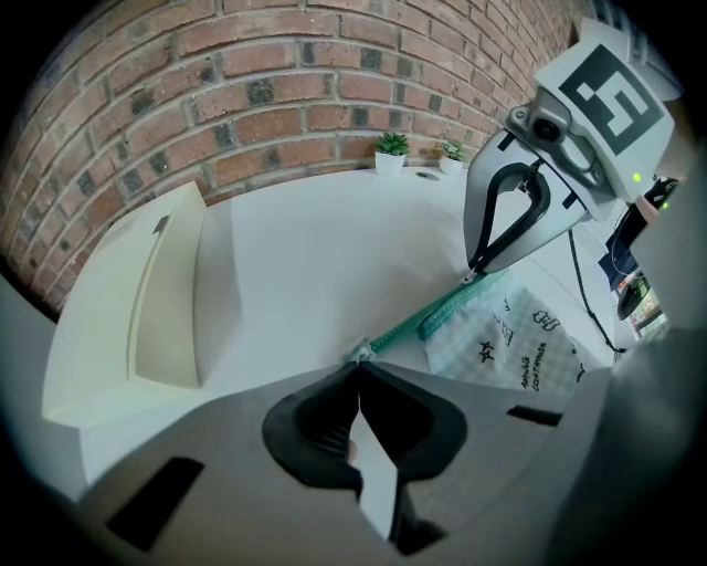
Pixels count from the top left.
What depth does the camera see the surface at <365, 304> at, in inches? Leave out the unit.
5.5
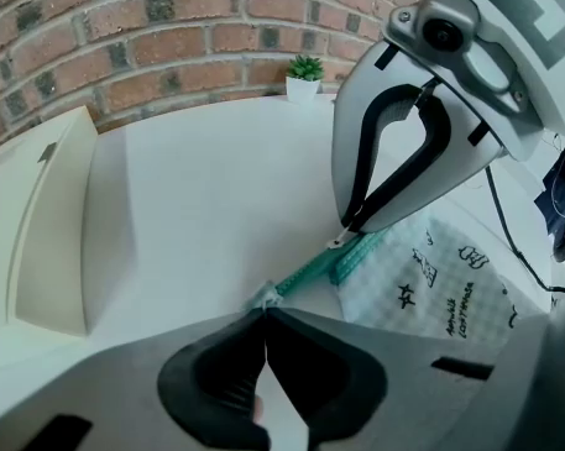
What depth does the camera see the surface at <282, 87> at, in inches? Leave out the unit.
13.1
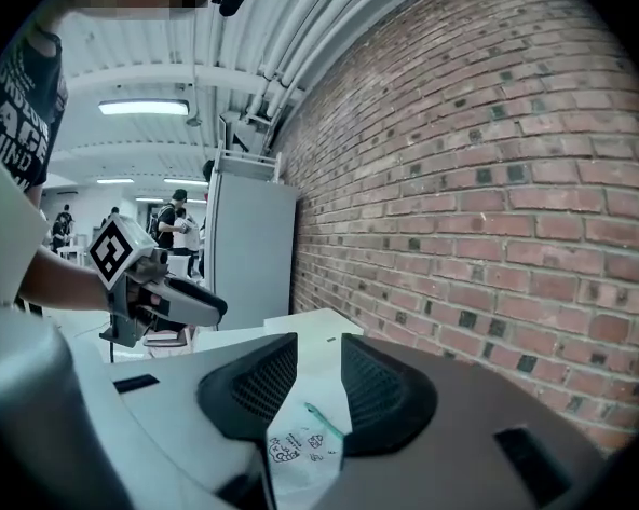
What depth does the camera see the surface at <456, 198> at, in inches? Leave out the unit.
13.5
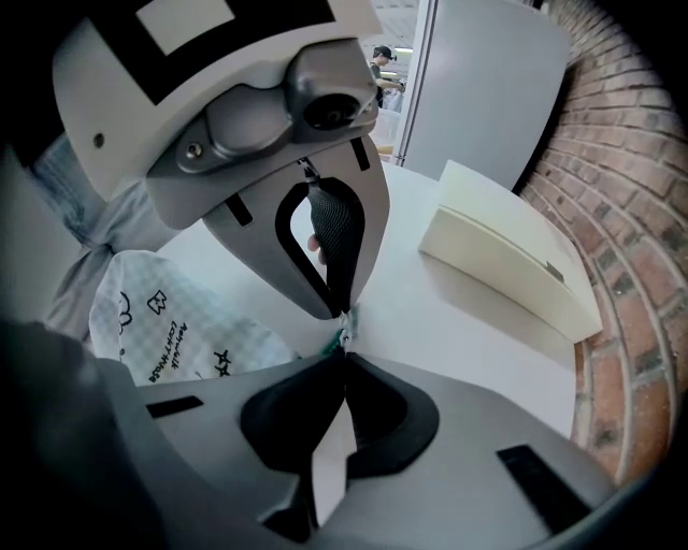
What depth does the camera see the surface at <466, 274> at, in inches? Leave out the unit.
6.6
